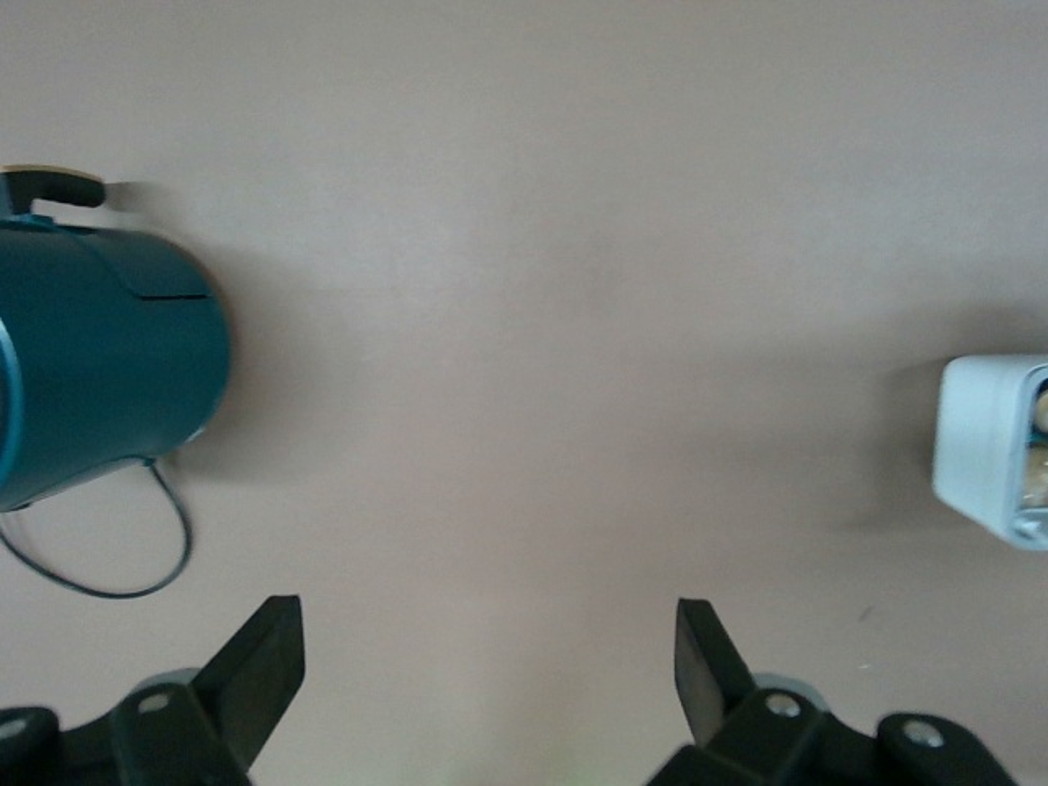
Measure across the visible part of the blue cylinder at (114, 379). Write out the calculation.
Physical size ≈ 21.1 cm
Opposite edges: (114, 231), (114, 467)
Apparent size = 467 - 231 = 236 px
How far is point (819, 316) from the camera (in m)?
0.596
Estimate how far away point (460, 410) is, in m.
0.637
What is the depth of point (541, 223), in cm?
60.1
